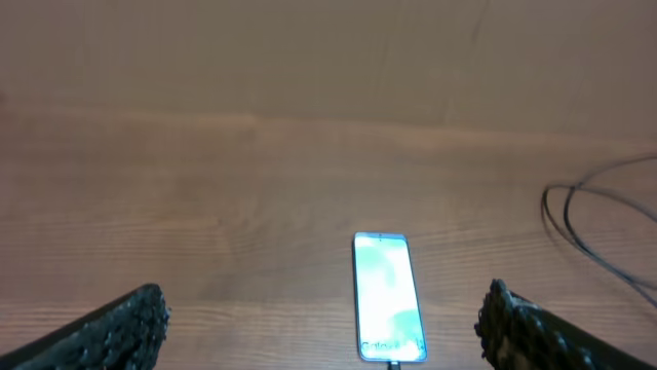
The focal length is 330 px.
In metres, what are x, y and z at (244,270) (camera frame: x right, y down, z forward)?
(-0.105, 0.106, 0.415)

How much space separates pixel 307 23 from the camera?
20.97 inches

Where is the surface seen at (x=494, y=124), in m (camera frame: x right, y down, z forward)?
(0.344, -0.127, 0.694)

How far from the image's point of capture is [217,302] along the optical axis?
0.384 meters

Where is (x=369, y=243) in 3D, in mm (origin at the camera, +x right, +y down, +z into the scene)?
(54, 78, 454)

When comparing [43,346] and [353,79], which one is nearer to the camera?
[43,346]

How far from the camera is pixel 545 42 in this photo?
0.576 meters

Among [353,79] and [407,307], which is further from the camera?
[353,79]

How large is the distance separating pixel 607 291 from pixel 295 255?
42.8cm

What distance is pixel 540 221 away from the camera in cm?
52.6

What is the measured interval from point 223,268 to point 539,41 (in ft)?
2.066

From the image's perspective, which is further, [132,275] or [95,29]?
[95,29]

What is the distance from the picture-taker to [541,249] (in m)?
0.489

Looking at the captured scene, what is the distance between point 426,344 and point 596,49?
1.968 feet

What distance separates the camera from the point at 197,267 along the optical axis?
0.411 metres

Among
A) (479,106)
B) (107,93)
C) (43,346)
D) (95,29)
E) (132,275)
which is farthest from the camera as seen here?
(479,106)

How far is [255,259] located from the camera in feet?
1.406

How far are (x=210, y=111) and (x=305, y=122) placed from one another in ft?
0.591

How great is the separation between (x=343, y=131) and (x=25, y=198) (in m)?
0.494

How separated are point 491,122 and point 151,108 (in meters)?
0.673

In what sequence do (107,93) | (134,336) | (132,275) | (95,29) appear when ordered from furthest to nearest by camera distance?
1. (107,93)
2. (95,29)
3. (132,275)
4. (134,336)

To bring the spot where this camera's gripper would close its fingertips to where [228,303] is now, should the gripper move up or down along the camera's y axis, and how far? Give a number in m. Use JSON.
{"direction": "down", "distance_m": 0.103}

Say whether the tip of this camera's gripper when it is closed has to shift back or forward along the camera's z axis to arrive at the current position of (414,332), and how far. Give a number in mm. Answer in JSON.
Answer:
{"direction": "forward", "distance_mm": 283}

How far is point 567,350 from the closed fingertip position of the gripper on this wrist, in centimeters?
5.7

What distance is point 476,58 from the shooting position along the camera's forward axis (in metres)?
0.590

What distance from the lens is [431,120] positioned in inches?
26.72

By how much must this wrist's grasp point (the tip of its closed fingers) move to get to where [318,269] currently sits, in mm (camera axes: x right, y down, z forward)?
(-13, 74, 332)
